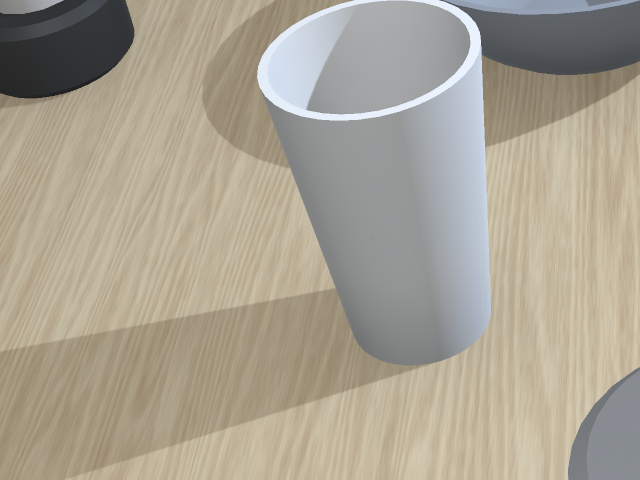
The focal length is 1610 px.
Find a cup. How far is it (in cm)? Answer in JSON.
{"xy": [391, 167], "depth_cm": 45.2}
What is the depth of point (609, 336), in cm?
50.3
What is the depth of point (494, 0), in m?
0.660
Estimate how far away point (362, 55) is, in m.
0.498
